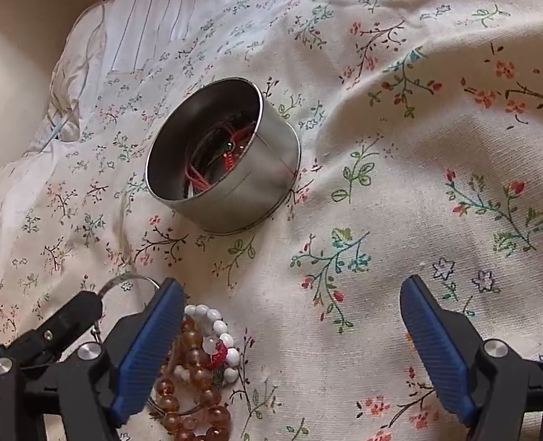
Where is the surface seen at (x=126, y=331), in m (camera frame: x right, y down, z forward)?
(-0.042, 0.032, 0.087)

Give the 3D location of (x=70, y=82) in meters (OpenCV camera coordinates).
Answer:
(-0.489, -0.318, 0.649)

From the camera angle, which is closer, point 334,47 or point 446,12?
point 446,12

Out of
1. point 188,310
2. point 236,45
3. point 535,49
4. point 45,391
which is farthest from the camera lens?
point 236,45

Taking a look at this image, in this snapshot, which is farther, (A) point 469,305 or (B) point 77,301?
(B) point 77,301

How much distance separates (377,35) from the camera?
17.7 centimetres

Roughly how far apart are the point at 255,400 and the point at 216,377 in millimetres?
32

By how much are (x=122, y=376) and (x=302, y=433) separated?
85 mm

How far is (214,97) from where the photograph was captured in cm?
23.5

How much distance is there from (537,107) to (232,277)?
19.1 cm

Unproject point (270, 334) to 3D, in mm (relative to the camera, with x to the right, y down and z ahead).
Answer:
(-1, 56, 158)

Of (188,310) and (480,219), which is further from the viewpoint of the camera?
(188,310)

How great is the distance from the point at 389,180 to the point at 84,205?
362 millimetres

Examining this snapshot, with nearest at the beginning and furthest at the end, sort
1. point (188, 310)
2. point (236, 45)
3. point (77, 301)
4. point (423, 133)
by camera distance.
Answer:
1. point (423, 133)
2. point (77, 301)
3. point (188, 310)
4. point (236, 45)

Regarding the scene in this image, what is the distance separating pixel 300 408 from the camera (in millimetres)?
127

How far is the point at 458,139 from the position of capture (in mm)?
132

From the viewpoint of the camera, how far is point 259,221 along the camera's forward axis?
217 mm

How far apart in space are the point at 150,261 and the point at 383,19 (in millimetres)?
234

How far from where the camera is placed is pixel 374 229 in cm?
15.1

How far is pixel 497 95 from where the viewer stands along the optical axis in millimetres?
121

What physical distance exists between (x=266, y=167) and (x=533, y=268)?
0.149m

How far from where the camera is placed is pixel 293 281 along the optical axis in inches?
6.73

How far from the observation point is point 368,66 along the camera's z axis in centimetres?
18.7
